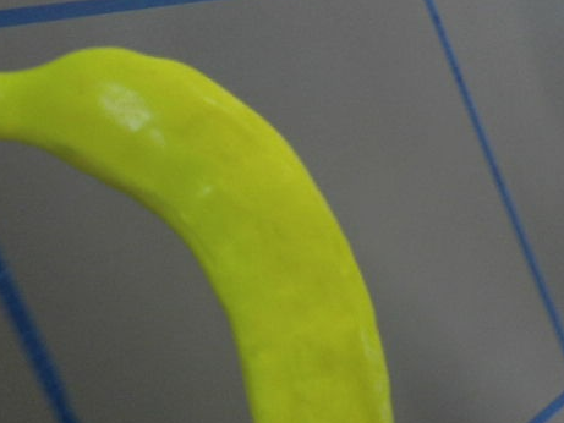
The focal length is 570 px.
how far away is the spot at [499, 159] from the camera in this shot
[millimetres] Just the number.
532
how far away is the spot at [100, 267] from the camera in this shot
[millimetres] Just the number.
326
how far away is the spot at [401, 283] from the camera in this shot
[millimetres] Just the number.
441
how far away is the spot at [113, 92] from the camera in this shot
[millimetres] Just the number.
128
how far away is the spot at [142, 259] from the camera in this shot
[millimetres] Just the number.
340
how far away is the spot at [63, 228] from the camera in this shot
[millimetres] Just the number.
320
